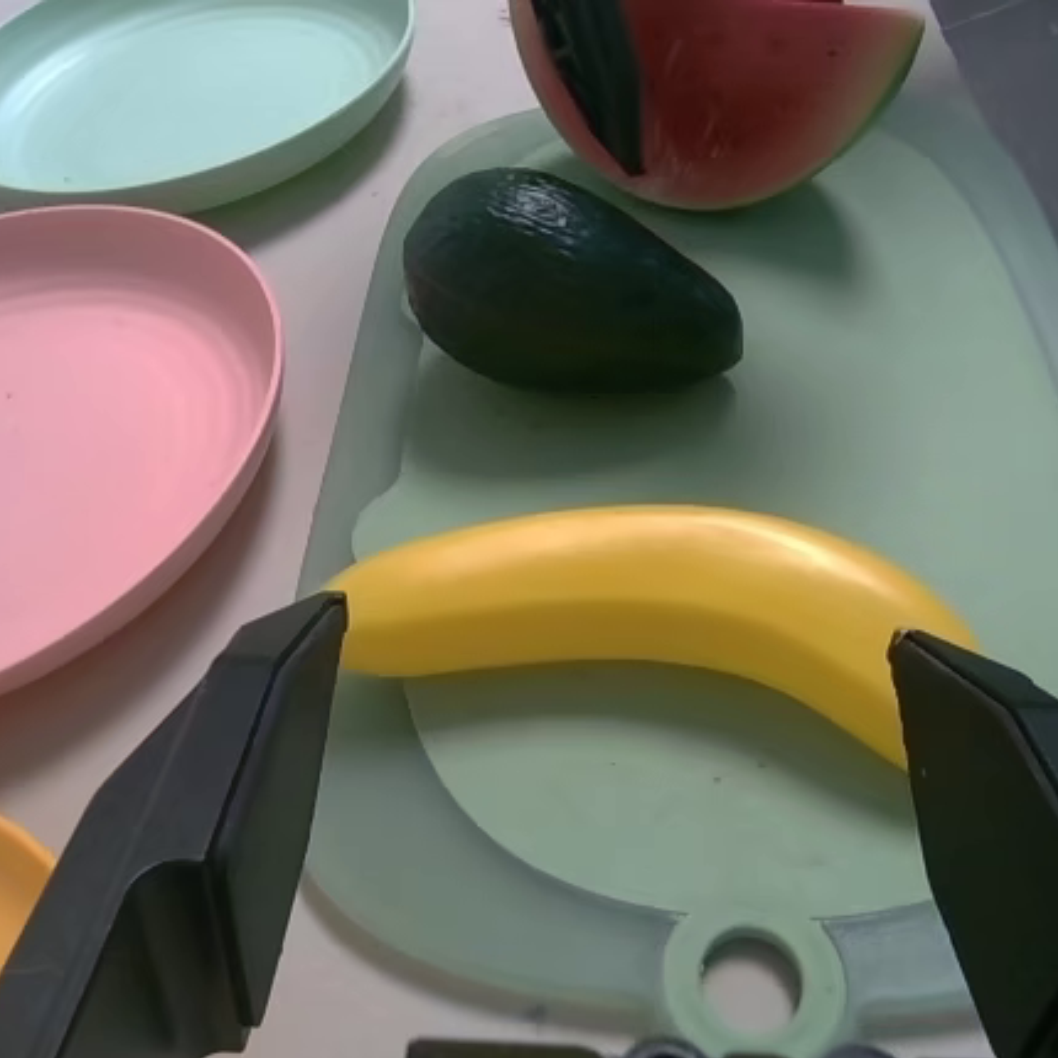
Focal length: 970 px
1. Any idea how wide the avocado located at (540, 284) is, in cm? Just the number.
5.0
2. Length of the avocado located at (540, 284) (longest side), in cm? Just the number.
8.4
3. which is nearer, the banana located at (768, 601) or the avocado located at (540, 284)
banana
